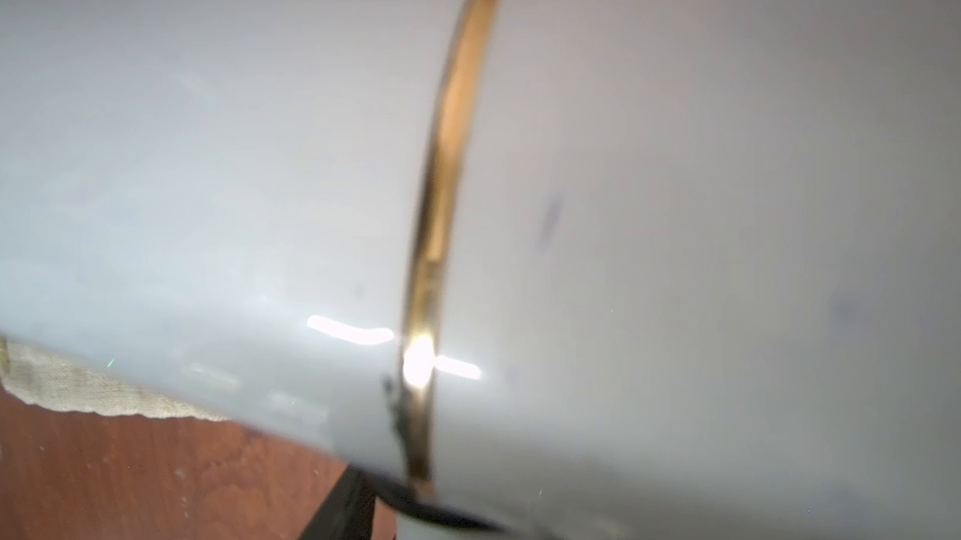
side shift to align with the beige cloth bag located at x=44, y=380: left: 164 millimetres
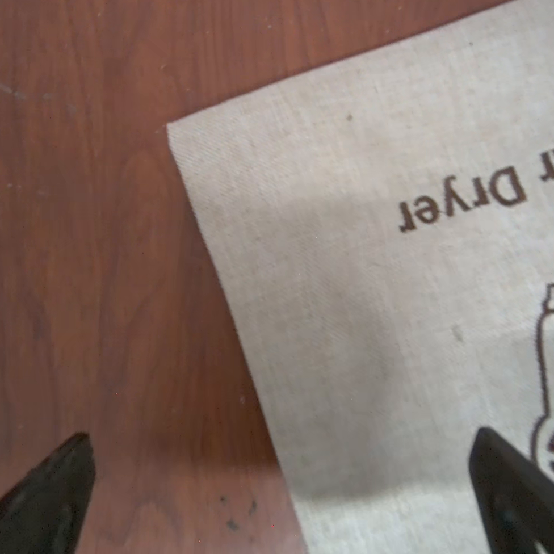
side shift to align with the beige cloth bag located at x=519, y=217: right: 82 millimetres
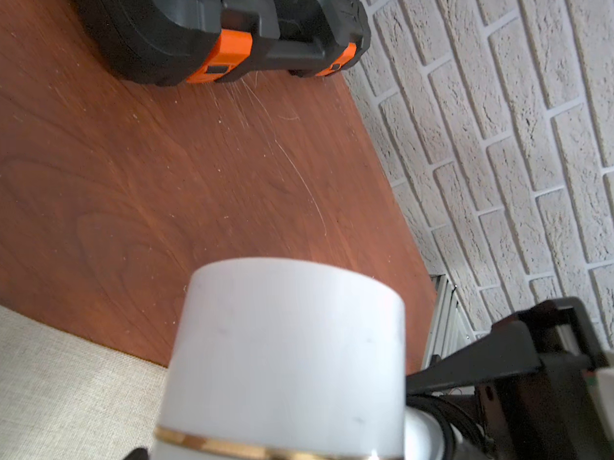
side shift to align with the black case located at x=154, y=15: left: 88 millimetres
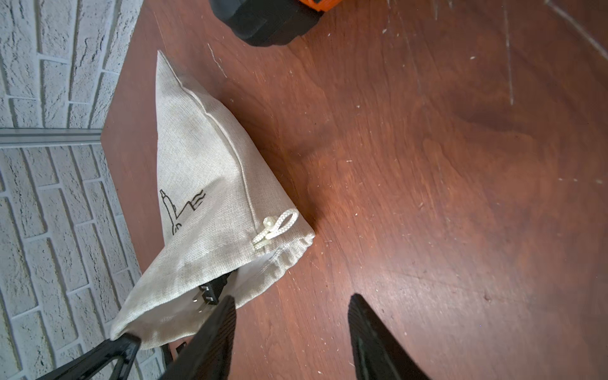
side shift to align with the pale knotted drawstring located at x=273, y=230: left: 18 millimetres
